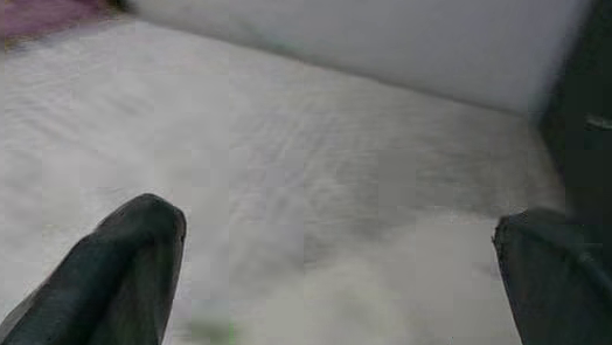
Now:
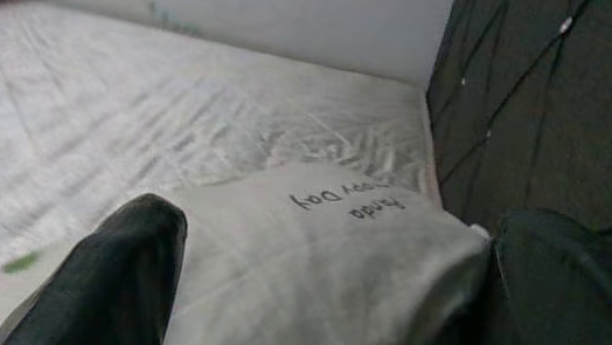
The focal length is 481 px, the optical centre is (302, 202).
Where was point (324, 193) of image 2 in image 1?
hidden
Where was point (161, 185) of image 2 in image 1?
[298, 228]
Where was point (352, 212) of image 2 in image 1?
hidden
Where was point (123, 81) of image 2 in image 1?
[232, 106]
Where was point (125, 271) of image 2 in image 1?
on the gripper
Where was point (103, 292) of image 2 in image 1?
on the gripper
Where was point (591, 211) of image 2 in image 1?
out of view
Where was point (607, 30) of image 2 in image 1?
out of view
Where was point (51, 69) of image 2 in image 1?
[162, 92]
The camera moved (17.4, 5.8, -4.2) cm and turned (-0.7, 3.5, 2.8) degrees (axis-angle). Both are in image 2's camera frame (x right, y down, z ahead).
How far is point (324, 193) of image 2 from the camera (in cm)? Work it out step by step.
Match in image 1: hidden, so can't triangulate
Depth by eye ≈ 51.1 cm
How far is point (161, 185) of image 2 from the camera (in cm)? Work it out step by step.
Match in image 1: (298, 228)
Lens distortion: small
With the camera's turn undone = (298, 228) rotated by (0.7, -3.5, -2.8) degrees = (270, 223)
Disparity in x = 270 - 161 = 109 px
Pixels from centre = 270 - 302 = -32 px
Depth = (focal length × move right - pixels from centre × move ahead) / disparity = (481 × 17.4 - (-32) × (-4.2)) / 109 = (8369.4 - 134.4) / 109 = 8235 / 109 = 75.6 cm
